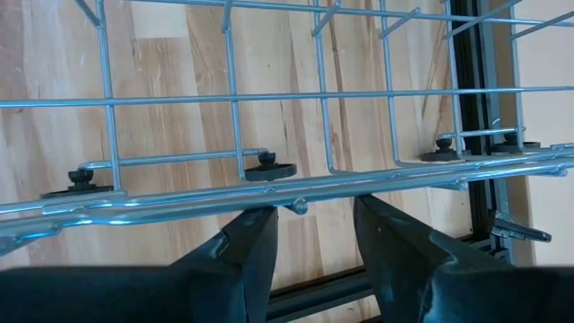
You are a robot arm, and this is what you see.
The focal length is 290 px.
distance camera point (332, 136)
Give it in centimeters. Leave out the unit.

27.3

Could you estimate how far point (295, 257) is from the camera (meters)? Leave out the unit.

0.261

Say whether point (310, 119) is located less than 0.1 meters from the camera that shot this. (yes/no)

No

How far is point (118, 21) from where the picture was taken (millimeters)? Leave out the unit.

220

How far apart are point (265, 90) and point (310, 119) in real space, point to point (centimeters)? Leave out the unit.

4.9

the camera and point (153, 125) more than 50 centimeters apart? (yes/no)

No

